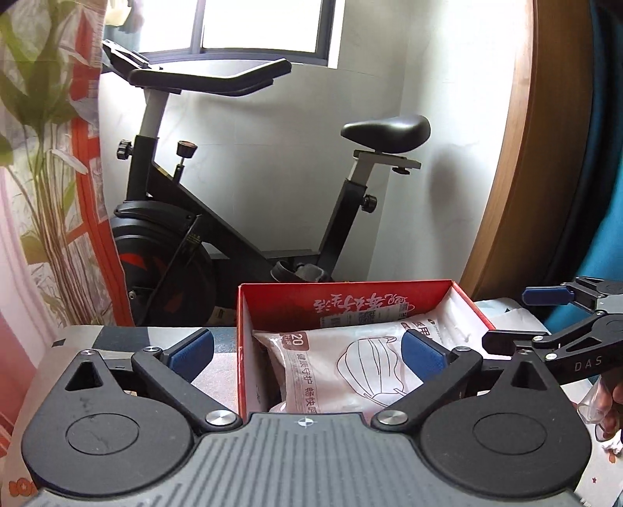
d_depth(point (315,296), point (285,365)) = 0.080 m
point (296,265) depth estimate = 0.861 m
proximity winner point (488,43) vs point (386,389) = point (386,389)
point (194,121) depth = 0.865 m
